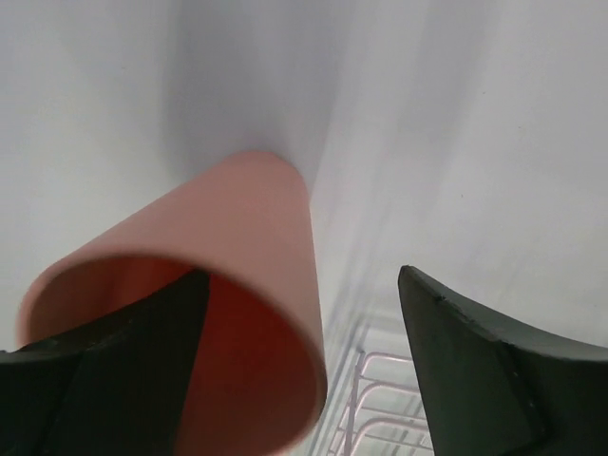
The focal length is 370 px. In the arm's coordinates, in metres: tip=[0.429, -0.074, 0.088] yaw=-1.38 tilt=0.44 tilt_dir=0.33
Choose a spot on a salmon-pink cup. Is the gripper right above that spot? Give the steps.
Salmon-pink cup: pixel (237, 222)
Spot straight below the gripper: (312, 210)
Offset right in the image ≈ -0.015 m
Offset up in the image ≈ 0.037 m (measured parallel to the ground, though from here the point appears below the landing spot)
Image right, in the arm's axes = (cos(yaw), sin(yaw)) = (cos(-1.38), sin(-1.38)) = (0.190, -0.982)
Image up, in the arm's axes = (-sin(yaw), cos(yaw)) = (0.982, 0.190)
Move = offset right · image right + offset up · image up = -0.015 · (0.190, -0.982) + 0.037 · (0.982, 0.190) = (0.033, 0.022) m
Goal = tip + move = (0.429, -0.074) + (0.033, 0.022) = (0.462, -0.052) m
Distance to move = √(0.033² + 0.022²) = 0.040 m
Lined up (within 0.02 m)? 0.040 ≥ 0.02, so no
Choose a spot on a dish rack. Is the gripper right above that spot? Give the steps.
Dish rack: pixel (374, 415)
Spot straight below the gripper: (312, 210)
Offset right in the image ≈ 0.049 m
Offset up in the image ≈ -0.179 m
Image right, in the arm's axes = (cos(yaw), sin(yaw)) = (cos(-1.38), sin(-1.38)) = (0.190, -0.982)
Image up, in the arm's axes = (-sin(yaw), cos(yaw)) = (0.982, 0.190)
Move = offset right · image right + offset up · image up = 0.049 · (0.190, -0.982) + (-0.179) · (0.982, 0.190) = (-0.166, -0.082) m
Goal = tip + move = (0.429, -0.074) + (-0.166, -0.082) = (0.263, -0.156) m
Distance to move = √((-0.166)² + (-0.082)²) = 0.185 m
Lined up (within 0.02 m)? 0.185 ≥ 0.02, so no
